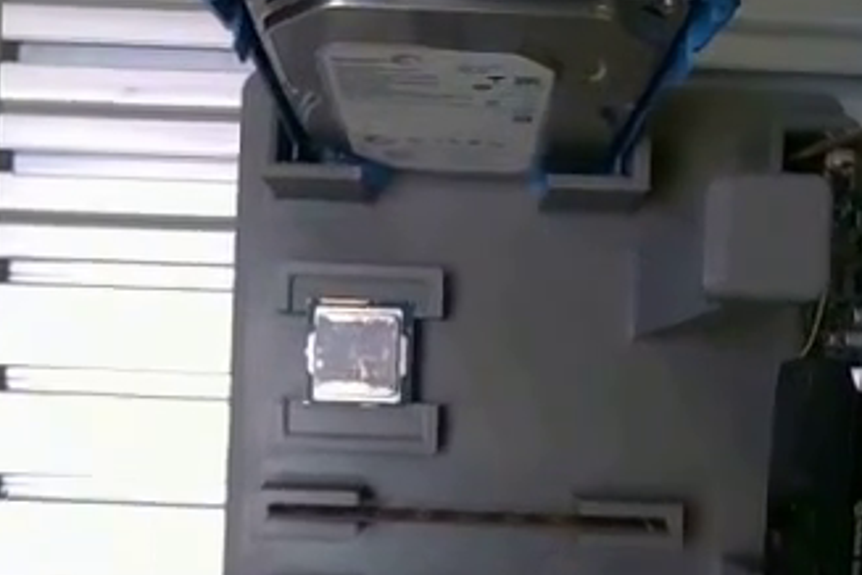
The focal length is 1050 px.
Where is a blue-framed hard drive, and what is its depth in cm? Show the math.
Location: (441, 43)
Opposite edges: (230, 28), (691, 59)
Apparent size = √((691 − 230)² + (59 − 28)²) = 462 px
Physical size ≈ 11.1 cm
Distance = focal length × physical size / apparent size = 1050 × 11.1 / 462 = 25.2 cm
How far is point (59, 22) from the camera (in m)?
0.377
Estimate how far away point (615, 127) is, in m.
0.308
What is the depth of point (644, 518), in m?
0.356
